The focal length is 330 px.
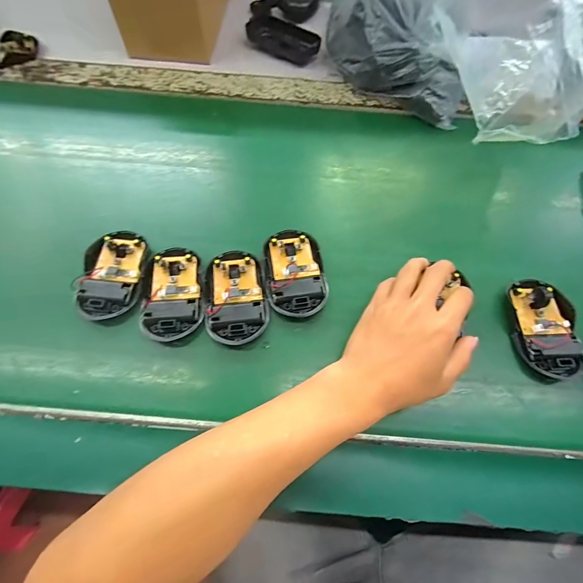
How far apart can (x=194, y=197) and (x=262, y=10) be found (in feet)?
1.251

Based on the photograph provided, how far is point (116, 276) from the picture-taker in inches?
12.90

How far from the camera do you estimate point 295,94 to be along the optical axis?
1.489ft

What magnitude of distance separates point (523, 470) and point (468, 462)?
4.8cm

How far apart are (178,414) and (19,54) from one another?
1.802 ft

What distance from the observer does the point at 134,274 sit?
1.088ft

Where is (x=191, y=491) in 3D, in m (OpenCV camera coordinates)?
(-0.064, 0.128, 0.213)

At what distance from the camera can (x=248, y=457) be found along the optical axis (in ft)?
0.748

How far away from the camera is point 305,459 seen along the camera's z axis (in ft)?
0.775

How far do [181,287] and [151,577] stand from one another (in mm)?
216

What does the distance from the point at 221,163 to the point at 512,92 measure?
33.5 cm

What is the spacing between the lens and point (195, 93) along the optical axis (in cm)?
45.0

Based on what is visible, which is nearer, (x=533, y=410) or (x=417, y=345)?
(x=417, y=345)

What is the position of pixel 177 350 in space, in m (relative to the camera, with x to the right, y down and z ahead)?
(-0.105, 0.054, 0.307)

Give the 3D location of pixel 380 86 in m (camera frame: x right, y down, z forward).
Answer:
(0.121, -0.279, 0.455)

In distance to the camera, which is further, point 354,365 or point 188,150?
point 188,150

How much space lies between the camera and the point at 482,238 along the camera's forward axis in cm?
39.1

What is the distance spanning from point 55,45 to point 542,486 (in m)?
1.012

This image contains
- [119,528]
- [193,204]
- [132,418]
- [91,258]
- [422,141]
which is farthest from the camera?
[422,141]

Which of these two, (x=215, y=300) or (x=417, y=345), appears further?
(x=215, y=300)

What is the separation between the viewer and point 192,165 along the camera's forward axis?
40.1 cm

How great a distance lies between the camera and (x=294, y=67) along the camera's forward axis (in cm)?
48.0

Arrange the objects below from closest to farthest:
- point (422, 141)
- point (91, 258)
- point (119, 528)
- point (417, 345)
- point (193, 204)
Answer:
point (119, 528) → point (417, 345) → point (91, 258) → point (193, 204) → point (422, 141)
